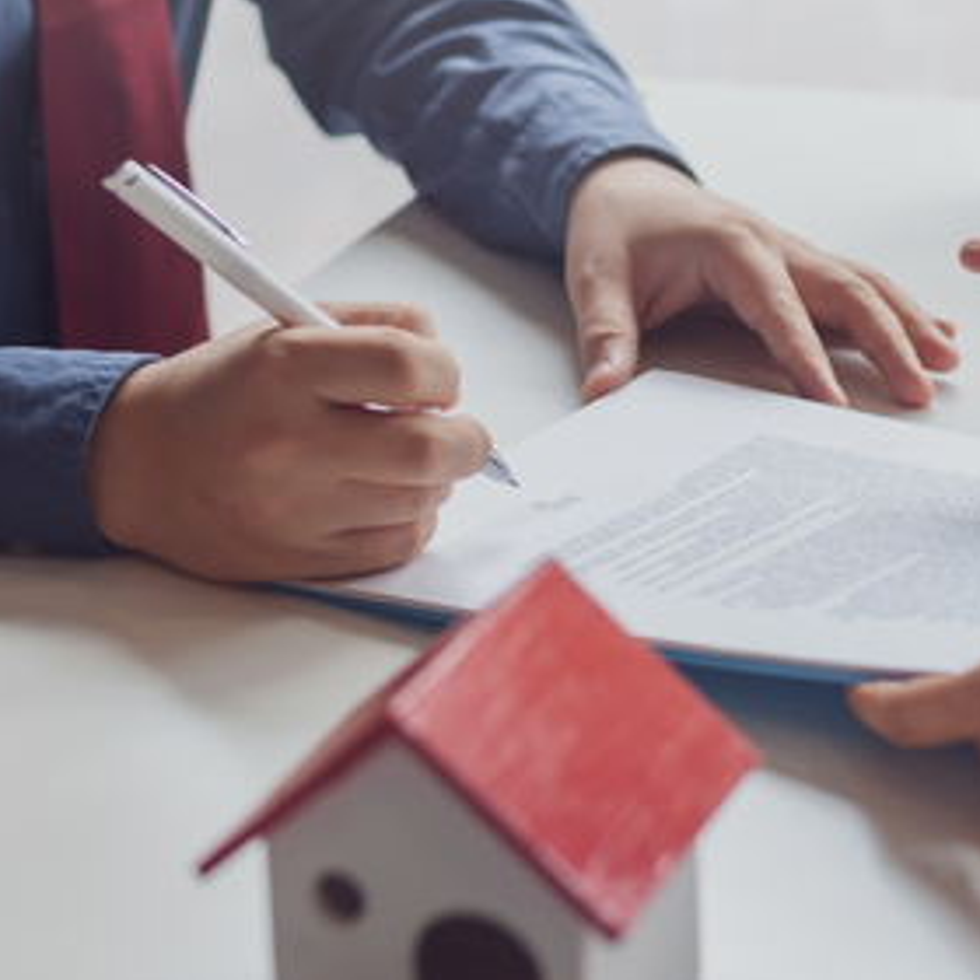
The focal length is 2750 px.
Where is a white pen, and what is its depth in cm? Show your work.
Pixel: (229, 257)
Edge pixels: (117, 169), (516, 484)
Span in pixels = √((516 − 117)² + (484 − 169)²) = 508 px
True span ≈ 13.9 cm
Distance from the camera = focal length × true span ÷ span in pixels = 2750 × 13.9 ÷ 508 = 75.2 cm
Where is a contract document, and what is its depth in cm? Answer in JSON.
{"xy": [827, 533], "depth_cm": 78.0}
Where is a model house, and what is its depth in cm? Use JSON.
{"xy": [498, 852], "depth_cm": 58.9}
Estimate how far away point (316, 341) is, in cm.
77.8
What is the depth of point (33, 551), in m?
0.811
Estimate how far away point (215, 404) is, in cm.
78.7
